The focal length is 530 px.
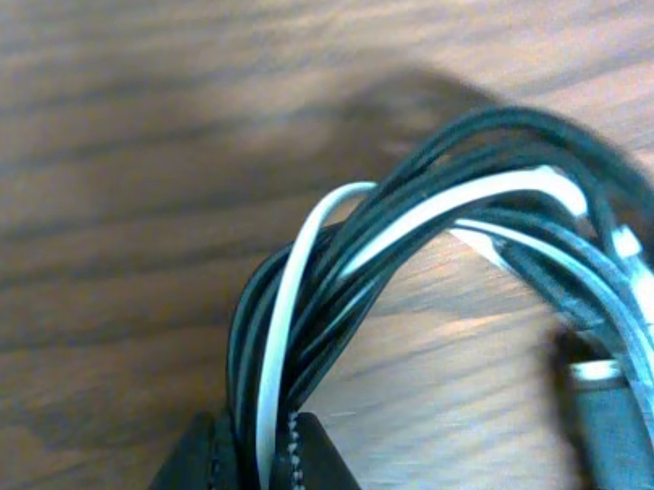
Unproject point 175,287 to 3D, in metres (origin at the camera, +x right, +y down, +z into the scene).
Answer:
(-0.033, 0.009, 0.111)

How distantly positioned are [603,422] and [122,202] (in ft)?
0.40

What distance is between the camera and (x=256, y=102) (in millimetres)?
122

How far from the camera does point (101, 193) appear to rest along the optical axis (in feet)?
0.36

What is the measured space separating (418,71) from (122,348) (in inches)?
3.81

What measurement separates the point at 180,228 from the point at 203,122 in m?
0.03

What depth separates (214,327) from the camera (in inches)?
4.40

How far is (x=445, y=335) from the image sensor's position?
128 millimetres

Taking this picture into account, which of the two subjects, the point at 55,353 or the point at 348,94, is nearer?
the point at 55,353

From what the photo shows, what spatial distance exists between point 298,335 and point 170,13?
79 mm

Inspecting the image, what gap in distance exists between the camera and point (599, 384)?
131 mm

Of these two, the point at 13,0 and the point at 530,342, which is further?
the point at 530,342

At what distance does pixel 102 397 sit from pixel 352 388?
0.05m

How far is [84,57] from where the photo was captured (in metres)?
0.11

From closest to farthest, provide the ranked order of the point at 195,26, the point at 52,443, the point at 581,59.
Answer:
the point at 52,443 < the point at 195,26 < the point at 581,59

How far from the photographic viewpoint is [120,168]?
0.11 meters

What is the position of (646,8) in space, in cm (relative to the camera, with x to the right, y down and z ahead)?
(8.8, -6.6, 16.0)

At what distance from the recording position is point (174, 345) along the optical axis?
10.9cm

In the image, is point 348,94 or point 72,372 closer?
point 72,372

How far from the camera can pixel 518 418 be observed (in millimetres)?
131

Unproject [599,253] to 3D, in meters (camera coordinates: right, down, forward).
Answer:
(0.063, 0.002, 0.131)

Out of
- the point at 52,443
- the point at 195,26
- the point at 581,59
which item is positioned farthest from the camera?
the point at 581,59

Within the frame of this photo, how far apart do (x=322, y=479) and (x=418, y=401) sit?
2.28 inches
